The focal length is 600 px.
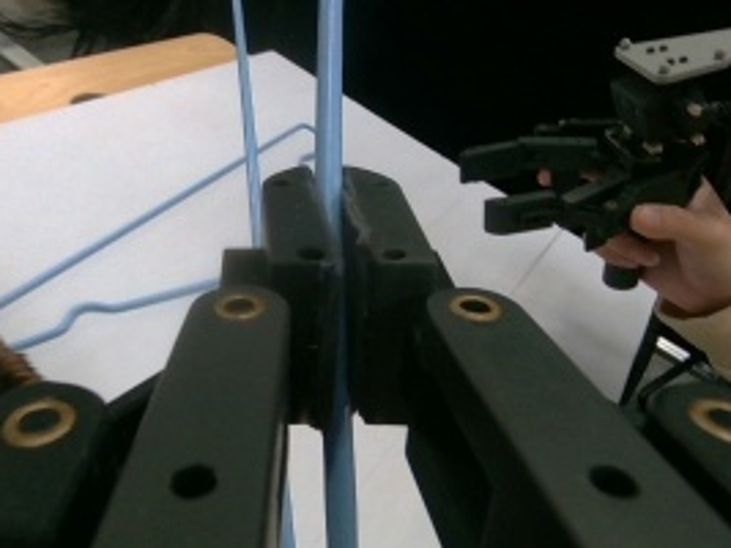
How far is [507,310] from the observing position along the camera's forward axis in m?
0.083

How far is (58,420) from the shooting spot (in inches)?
2.37

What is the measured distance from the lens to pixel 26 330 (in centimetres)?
32.2

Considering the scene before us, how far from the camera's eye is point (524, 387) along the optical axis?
6.8cm

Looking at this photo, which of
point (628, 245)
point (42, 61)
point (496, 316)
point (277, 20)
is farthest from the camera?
point (42, 61)

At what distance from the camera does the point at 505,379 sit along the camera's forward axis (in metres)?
0.069

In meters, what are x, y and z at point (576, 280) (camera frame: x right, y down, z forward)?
(0.189, 0.006, 0.571)

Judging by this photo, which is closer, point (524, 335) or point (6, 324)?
point (524, 335)

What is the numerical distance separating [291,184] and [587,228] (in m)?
0.305

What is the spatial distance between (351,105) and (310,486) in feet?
1.538

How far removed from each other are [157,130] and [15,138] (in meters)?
0.120

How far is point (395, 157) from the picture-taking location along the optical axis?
62.4cm

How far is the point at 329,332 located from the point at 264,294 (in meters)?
0.014

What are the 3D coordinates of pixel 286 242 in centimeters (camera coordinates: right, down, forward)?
(-1.3, -0.5, 9.2)

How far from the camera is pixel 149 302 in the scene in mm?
370

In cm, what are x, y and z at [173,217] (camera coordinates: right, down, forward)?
(-14.6, -4.3, 43.7)

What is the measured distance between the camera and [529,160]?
425mm

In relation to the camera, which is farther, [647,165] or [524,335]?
[647,165]

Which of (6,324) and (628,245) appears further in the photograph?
(628,245)

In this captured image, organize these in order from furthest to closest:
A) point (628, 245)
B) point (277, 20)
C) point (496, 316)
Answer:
point (277, 20) > point (628, 245) > point (496, 316)

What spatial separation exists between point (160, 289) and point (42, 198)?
0.117 m

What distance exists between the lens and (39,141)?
0.442 metres

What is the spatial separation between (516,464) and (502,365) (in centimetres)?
1.4
